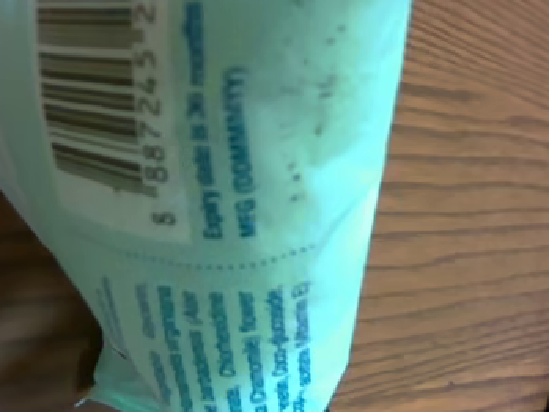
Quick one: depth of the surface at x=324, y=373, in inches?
About 2.6 inches.
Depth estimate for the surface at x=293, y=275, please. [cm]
About 5.9 centimetres.
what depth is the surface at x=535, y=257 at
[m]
About 0.253 metres.
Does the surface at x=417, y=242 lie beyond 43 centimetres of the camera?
No.
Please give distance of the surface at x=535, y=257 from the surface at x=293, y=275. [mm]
About 231 millimetres.
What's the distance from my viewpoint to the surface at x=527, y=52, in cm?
About 24.9 centimetres.
